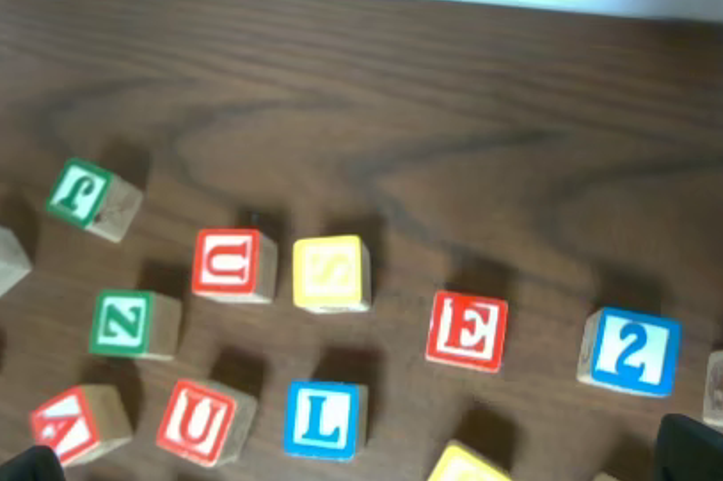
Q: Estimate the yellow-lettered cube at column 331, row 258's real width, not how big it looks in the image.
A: roughly 34 mm
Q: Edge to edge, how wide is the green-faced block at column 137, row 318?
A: roughly 39 mm
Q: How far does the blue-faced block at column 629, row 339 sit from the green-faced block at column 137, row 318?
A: roughly 212 mm
